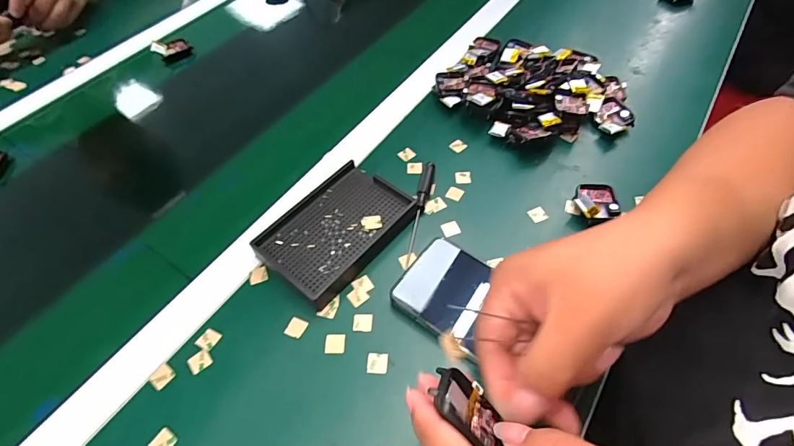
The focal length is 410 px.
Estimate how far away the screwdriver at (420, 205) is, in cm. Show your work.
Edges: (431, 162), (407, 268)
Real span parallel to the image plane: about 10.7 cm
Span in the image = sqrt((431 - 407)^2 + (268 - 162)^2) = 109 px
Depth = focal length * real span / span in the image = 410 * 10.7 / 109 = 40.2 cm
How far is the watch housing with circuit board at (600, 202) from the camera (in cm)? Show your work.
Edges: (574, 203), (618, 203)
Real span parallel to the image plane: about 4.3 cm
Span in the image = 618 - 574 = 44 px
Depth = focal length * real span / span in the image = 410 * 4.3 / 44 = 40.1 cm
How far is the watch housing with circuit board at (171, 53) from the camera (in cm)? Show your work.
Edges: (150, 51), (192, 47)
Real span parallel to the image plane: about 6.4 cm
Span in the image = sqrt((192 - 150)^2 + (51 - 47)^2) = 42 px
Depth = focal length * real span / span in the image = 410 * 6.4 / 42 = 62.5 cm
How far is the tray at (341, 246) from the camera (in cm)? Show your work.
Edges: (283, 278), (387, 182)
Real span parallel to the image plane: about 13.6 cm
Span in the image = sqrt((387 - 283)^2 + (278 - 182)^2) = 142 px
Depth = focal length * real span / span in the image = 410 * 13.6 / 142 = 39.3 cm
